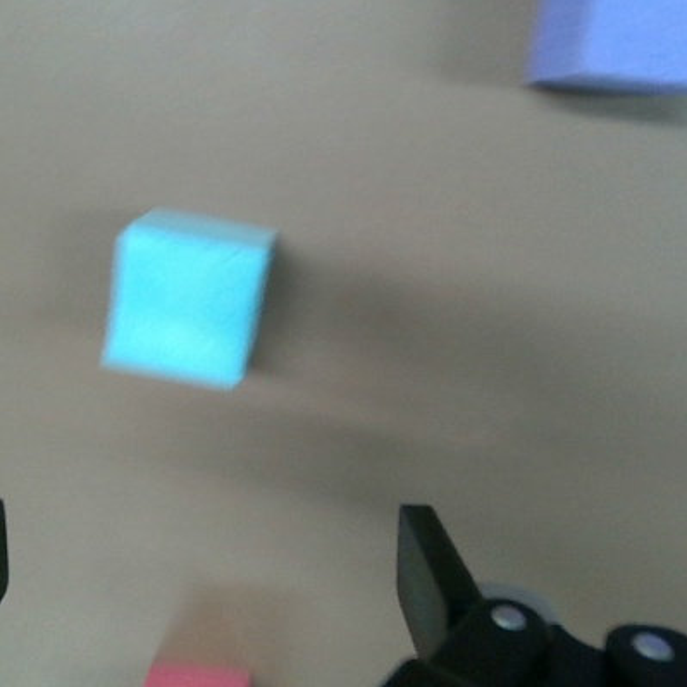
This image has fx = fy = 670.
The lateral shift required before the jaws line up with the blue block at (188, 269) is 1.5 cm to the left.
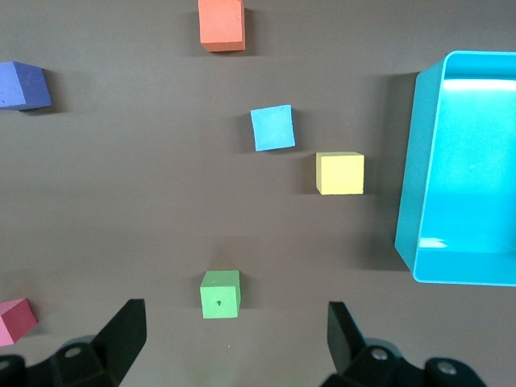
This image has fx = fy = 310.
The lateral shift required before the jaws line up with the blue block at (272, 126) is 3.3 cm to the right.
